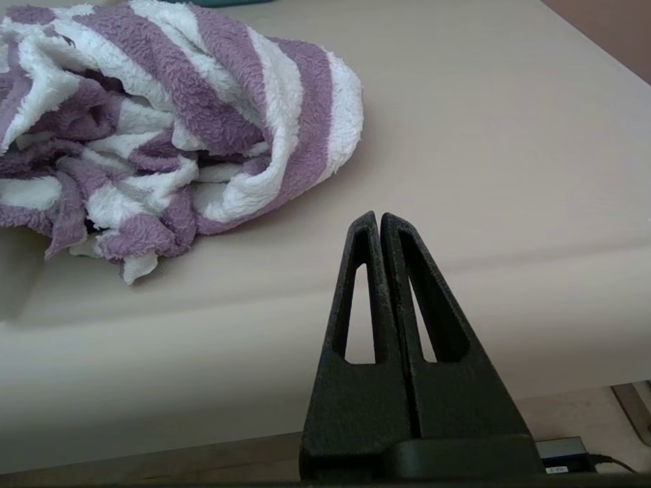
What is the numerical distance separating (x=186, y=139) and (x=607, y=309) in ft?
0.697

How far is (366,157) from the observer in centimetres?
26.1

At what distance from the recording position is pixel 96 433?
0.664 ft

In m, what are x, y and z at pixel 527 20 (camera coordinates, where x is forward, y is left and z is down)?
(0.356, -0.171, -0.188)

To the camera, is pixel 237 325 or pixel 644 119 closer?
pixel 237 325

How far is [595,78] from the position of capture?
11.56 inches

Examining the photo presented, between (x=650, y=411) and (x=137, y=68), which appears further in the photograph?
(x=650, y=411)

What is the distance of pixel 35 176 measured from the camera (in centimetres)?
19.9

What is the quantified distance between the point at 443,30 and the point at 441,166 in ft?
0.570

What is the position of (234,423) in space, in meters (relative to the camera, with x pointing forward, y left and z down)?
(0.205, 0.042, 0.084)

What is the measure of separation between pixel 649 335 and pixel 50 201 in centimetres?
27.2

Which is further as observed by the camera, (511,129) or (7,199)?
(511,129)

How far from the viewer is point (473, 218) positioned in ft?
0.722

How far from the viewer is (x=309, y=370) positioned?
18.5 centimetres

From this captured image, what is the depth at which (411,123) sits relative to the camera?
0.279 m

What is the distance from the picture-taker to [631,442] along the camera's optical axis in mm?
926

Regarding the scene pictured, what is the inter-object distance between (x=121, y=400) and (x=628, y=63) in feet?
2.030
